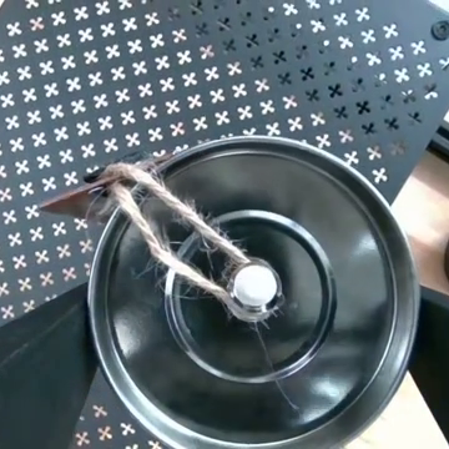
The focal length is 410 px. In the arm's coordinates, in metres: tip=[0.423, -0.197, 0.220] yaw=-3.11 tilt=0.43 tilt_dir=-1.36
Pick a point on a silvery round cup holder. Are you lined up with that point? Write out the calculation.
Silvery round cup holder: pixel (255, 293)
Going straight down, the gripper lands at: (254, 295)
Offset right in the image ≈ 0.000 m
Offset up in the image ≈ 0.002 m
Image right, in the arm's axes = (cos(yaw), sin(yaw)) = (cos(-3.11), sin(-3.11)) = (-1.000, -0.032)
Image up, in the arm's axes = (-sin(yaw), cos(yaw)) = (0.032, -1.000)
Move = offset right × image right + offset up × image up = 0.000 × (-1.000, -0.032) + 0.002 × (0.032, -1.000) = (0.000, -0.002) m
Goal = tip + move = (0.423, -0.197) + (0.000, -0.002) = (0.423, -0.199) m
Distance to move = √(0.000² + (-0.002)²) = 0.002 m
Lined up (within 0.02 m)? 0.002 < 0.02, so yes
